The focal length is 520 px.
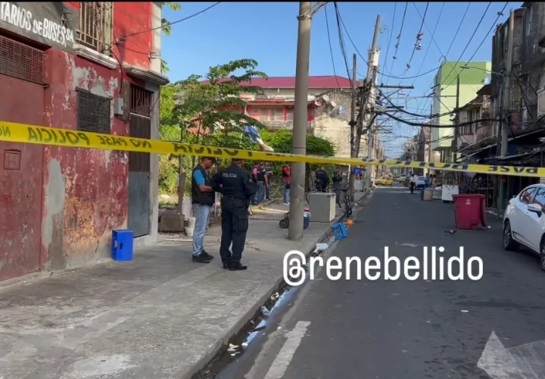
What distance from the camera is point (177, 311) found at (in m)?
6.11

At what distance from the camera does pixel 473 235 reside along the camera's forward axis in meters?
15.2

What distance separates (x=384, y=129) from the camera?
58719 millimetres

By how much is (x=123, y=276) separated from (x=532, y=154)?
59.5 feet

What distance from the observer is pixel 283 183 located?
31.3 metres

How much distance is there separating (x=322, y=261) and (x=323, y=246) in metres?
1.55

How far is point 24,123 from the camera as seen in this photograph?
281 inches

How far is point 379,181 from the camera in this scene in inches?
2997

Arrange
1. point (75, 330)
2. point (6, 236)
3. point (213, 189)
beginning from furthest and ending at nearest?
point (213, 189)
point (6, 236)
point (75, 330)

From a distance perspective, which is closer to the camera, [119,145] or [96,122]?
[119,145]

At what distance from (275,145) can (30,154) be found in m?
32.2

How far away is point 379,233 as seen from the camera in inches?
607

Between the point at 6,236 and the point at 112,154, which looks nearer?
the point at 6,236

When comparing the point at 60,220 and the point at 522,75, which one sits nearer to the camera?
the point at 60,220

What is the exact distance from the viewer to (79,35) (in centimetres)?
839

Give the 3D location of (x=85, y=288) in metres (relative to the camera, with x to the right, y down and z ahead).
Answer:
(-2.51, 1.32, 7.01)

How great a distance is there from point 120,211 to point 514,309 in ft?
22.1

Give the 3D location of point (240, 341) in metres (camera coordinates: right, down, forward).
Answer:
(-0.34, 1.61, 5.56)

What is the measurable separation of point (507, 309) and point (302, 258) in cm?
441

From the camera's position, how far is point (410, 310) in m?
6.75

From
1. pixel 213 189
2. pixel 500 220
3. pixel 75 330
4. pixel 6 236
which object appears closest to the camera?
pixel 75 330

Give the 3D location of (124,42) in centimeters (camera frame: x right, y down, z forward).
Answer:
(-273, -271, 966)

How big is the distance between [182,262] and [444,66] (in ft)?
222
